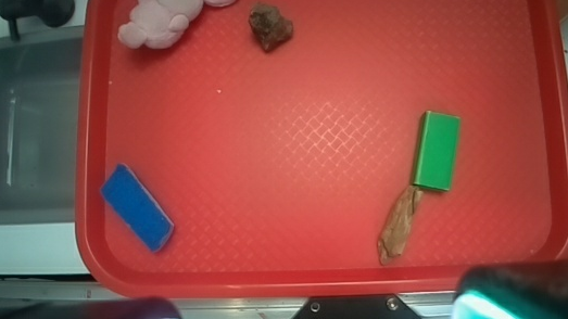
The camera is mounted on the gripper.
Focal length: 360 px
Input: how long is the sponge at (x=124, y=193) actually, not in the image
(a) 73 mm
(b) 194 mm
(c) 119 mm
(d) 44 mm
Output: a
